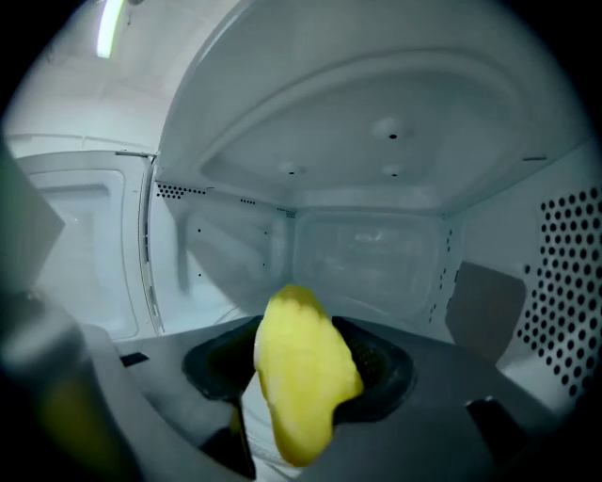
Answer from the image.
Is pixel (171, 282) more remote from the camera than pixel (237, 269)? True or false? False
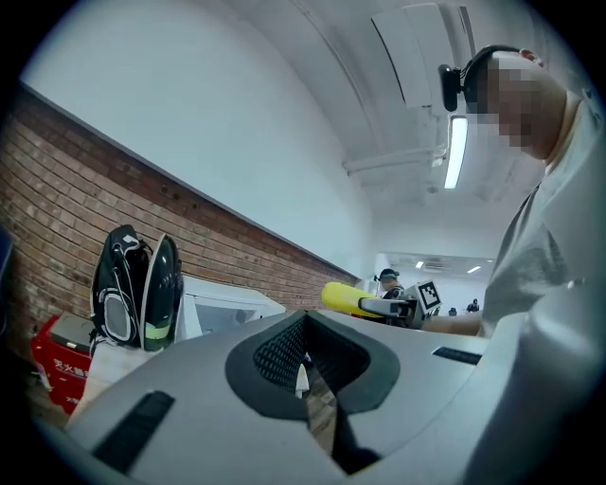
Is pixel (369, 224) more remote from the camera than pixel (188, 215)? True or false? True
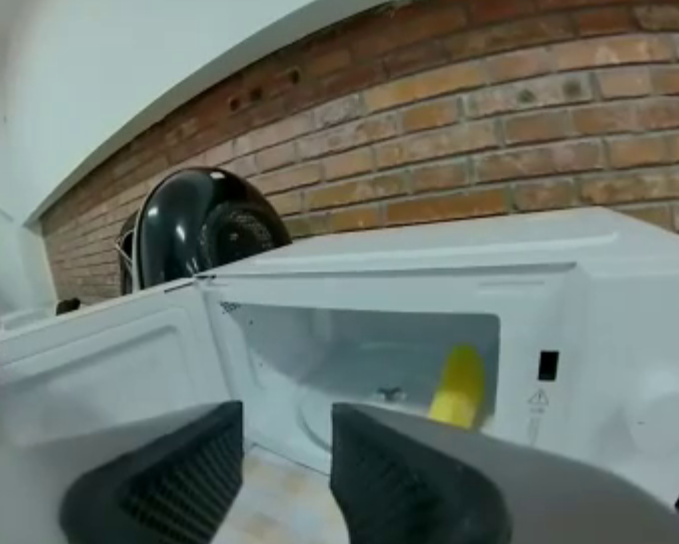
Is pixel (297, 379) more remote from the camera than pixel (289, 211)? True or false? False
